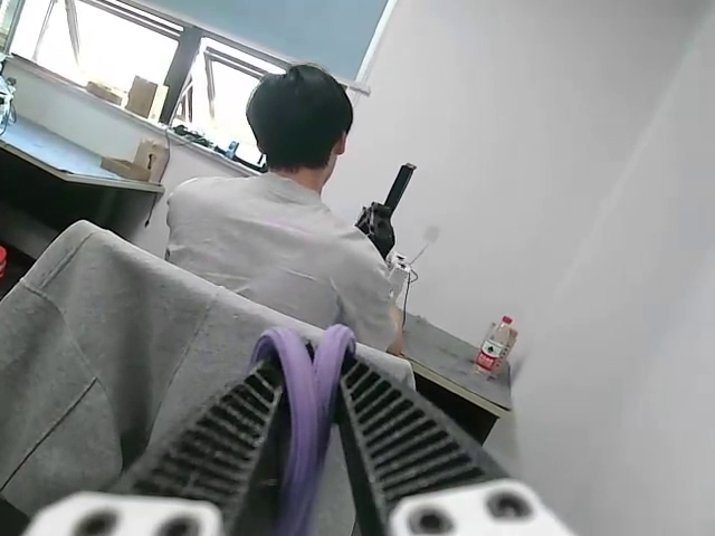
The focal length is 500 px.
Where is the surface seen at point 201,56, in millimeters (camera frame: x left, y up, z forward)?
(817, 1053, 2511)

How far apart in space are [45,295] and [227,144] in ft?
6.817

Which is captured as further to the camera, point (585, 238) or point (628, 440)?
point (585, 238)

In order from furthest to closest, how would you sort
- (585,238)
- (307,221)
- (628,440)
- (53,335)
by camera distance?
1. (585,238)
2. (628,440)
3. (307,221)
4. (53,335)

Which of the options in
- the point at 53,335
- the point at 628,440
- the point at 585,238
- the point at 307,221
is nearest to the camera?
the point at 53,335

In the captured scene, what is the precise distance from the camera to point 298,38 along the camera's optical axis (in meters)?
2.318

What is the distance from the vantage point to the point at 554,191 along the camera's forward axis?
200.8cm

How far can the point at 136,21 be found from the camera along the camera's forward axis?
2552mm

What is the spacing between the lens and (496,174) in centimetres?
206.4

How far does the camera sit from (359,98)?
7.234 ft

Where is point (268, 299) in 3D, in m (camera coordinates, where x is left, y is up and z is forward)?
(0.148, -0.048, 0.765)

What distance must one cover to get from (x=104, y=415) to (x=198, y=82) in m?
2.298

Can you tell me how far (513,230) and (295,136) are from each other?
1405 mm

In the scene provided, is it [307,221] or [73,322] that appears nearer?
[73,322]

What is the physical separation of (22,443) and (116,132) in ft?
7.766

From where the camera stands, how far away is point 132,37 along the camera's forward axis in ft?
8.473

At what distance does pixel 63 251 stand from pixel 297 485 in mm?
600

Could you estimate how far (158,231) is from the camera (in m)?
2.592

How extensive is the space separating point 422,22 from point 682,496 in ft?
6.227

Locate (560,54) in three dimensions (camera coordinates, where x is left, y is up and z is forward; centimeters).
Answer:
(-75.8, 83.7, 197.5)

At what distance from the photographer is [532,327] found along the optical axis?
6.773 ft

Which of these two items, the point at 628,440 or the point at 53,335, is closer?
the point at 53,335

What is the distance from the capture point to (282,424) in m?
0.106
